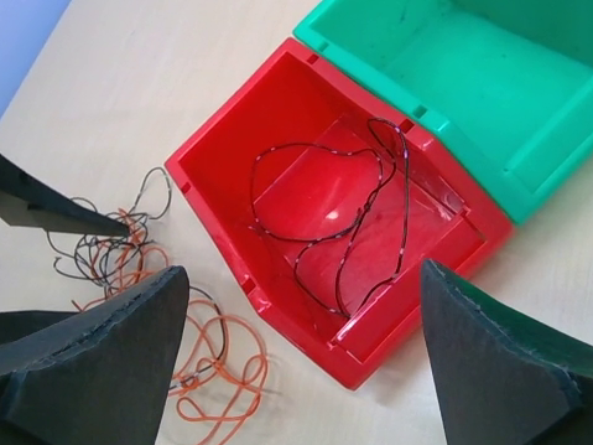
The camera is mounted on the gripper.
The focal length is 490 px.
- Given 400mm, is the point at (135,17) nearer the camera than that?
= Nope.
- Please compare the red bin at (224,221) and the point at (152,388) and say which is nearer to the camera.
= point at (152,388)
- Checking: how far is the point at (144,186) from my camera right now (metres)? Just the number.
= 0.463
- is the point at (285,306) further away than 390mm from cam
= Nope.
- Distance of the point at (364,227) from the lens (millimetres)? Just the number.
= 319
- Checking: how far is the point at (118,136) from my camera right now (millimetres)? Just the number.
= 524
